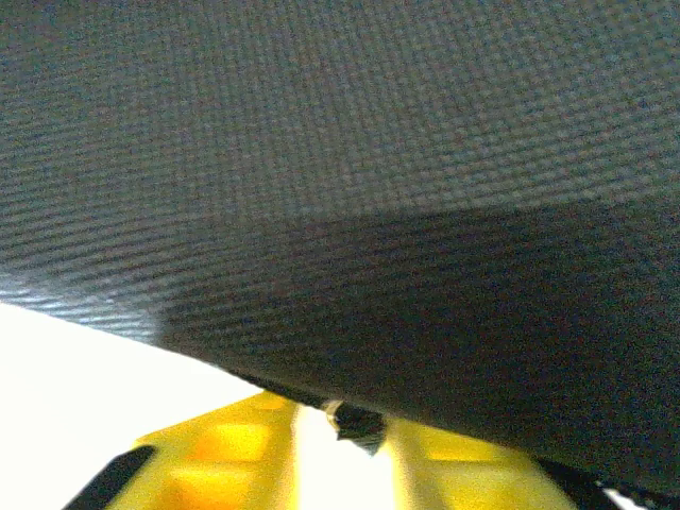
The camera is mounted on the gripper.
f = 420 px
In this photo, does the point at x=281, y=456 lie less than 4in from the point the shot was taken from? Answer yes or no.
Yes
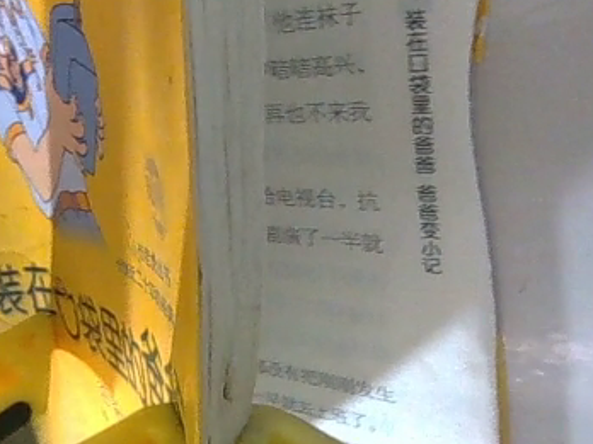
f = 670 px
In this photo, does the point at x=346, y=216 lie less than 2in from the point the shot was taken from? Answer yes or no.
No
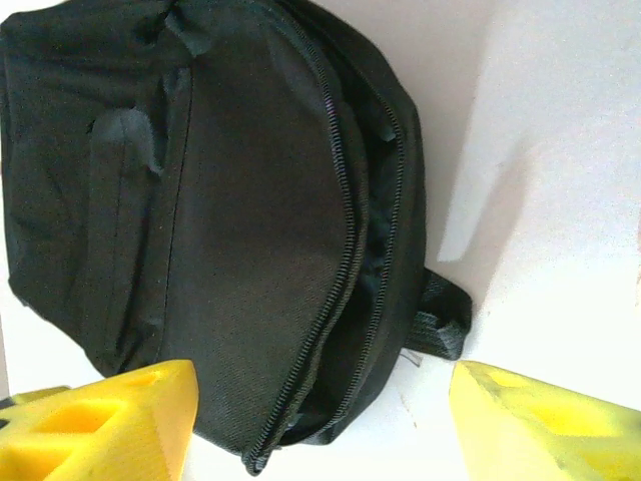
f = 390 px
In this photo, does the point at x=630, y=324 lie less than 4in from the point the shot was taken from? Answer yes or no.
No
